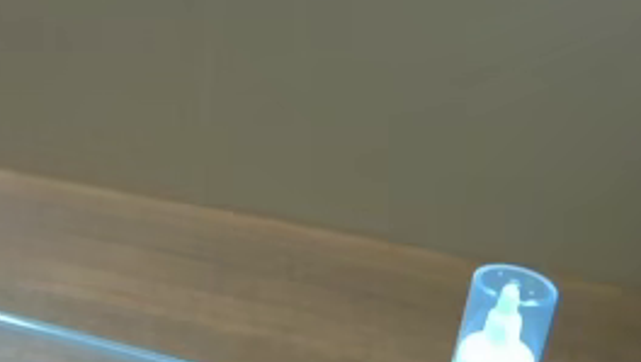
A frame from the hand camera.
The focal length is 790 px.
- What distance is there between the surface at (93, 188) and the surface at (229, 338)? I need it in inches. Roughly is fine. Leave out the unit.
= 10
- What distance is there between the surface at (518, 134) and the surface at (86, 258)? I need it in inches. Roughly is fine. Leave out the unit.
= 12
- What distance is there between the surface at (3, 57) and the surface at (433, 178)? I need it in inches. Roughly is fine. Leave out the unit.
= 14
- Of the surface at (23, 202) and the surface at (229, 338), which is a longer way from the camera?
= surface at (23, 202)
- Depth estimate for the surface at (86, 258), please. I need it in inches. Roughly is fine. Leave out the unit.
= 21
